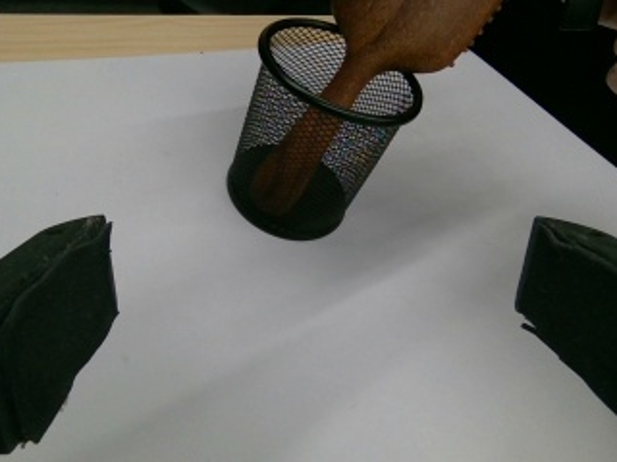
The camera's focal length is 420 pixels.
How much distance separates the camera from point x=371, y=33?
A. 19.5 in
B. 42.4 in
C. 8.9 in
D. 4.1 in
C
depth from camera for the cup at x=319, y=145
A. 4.8 in
B. 8.1 in
B
Distance of point x=216, y=191 from the lens?
A. 10.4 in
B. 21.4 in
C. 14.9 in
A
Would you say point x=232, y=27 or point x=581, y=126 is farther from the camera?
A. point x=581, y=126
B. point x=232, y=27
A
Work out how far the cup at x=319, y=145 is from point x=461, y=335.
A. 0.7 in
B. 5.9 in
C. 2.8 in
D. 1.4 in
B
Based on this photo, what's the distance between point x=232, y=27 and point x=581, y=126?
A. 6.0 in
B. 3.4 in
C. 18.5 in
D. 10.5 in
C
Which is closer to the camera if you compare point x=461, y=335 and point x=87, y=35?
A. point x=461, y=335
B. point x=87, y=35
A
From point x=452, y=253, how far is point x=216, y=191?
A. 6.8 in
B. 14.2 in
A
